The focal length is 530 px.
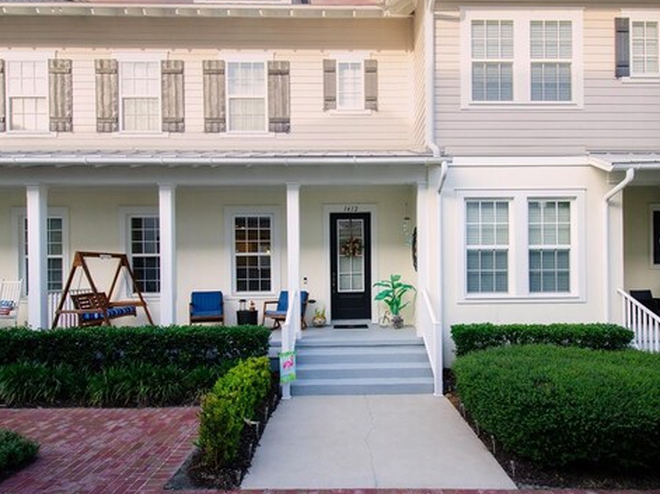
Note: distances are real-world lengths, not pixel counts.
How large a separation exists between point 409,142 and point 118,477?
25.7ft

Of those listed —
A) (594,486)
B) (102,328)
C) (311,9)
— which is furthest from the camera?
(311,9)

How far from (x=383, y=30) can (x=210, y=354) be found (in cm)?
719

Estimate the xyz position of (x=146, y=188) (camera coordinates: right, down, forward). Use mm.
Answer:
(-3721, -1204, 10941)

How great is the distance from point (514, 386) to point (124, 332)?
19.3ft

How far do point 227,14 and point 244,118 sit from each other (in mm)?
2044

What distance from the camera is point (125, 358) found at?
8.36 m

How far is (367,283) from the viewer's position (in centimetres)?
1091

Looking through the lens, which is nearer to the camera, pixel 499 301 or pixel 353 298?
pixel 499 301

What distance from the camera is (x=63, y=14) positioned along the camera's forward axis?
35.1 ft

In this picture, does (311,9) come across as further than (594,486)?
Yes

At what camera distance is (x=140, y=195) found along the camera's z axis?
1113cm

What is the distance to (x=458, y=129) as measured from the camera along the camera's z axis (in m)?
9.03

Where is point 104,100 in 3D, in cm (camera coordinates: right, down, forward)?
(-454, -297, 1084)

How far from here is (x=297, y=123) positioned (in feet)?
35.4

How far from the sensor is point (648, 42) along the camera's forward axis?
904 centimetres

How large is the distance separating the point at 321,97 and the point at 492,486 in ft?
26.4

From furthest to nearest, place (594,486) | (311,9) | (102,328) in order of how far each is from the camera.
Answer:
1. (311,9)
2. (102,328)
3. (594,486)

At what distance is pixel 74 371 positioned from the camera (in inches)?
326

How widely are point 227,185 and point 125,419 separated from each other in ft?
13.3

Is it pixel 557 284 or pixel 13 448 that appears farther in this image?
pixel 557 284

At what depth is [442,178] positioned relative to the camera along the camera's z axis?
8.49 metres

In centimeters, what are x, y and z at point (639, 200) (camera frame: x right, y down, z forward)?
(631, -94, 1051)
